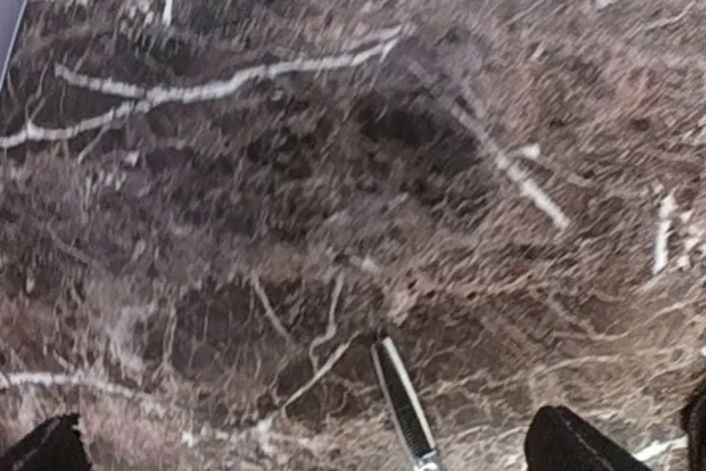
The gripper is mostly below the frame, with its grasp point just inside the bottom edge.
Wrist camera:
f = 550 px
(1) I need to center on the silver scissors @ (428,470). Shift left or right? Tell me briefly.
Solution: Right, judging by the image.
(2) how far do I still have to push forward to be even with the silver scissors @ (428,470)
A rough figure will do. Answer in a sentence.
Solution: It's 9 centimetres.
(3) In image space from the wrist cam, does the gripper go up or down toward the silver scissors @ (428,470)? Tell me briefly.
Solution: Down, in the image.
